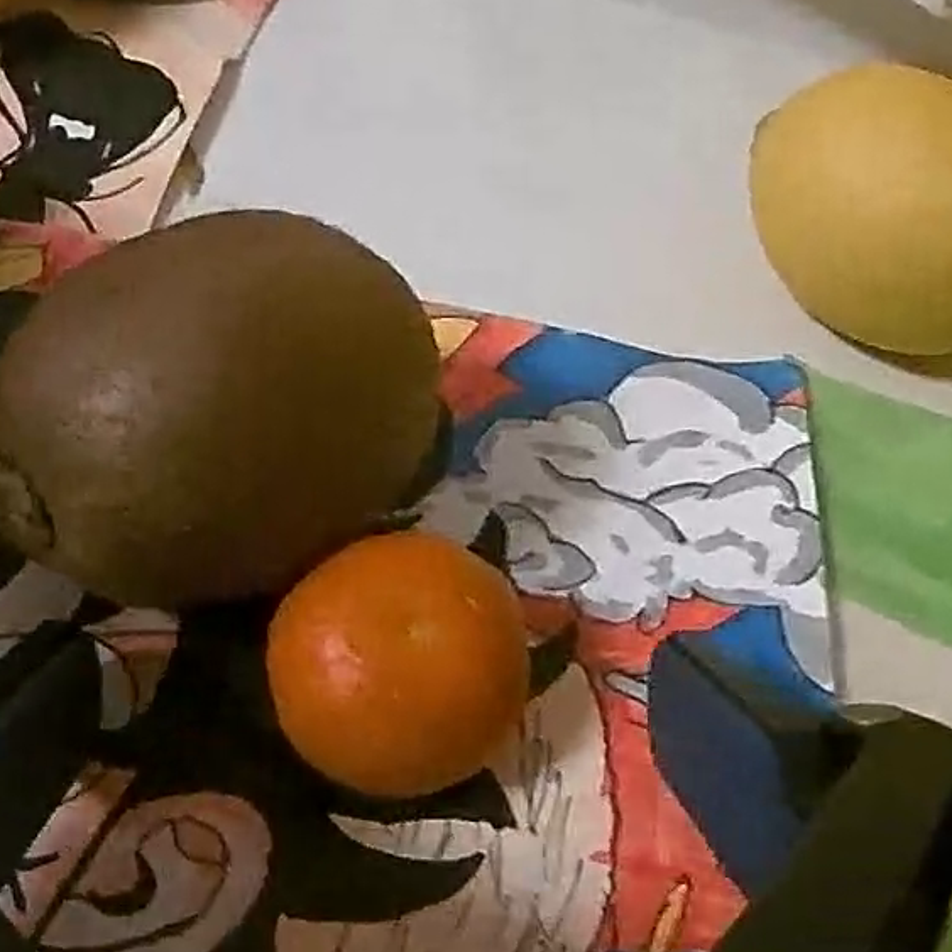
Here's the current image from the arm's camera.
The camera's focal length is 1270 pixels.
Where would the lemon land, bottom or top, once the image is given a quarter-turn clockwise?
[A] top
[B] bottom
B
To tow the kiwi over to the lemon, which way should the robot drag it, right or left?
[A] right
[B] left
A
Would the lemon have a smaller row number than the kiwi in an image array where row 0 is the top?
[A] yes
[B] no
A
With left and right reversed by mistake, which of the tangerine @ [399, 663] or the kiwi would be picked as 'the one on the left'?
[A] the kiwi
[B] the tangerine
B
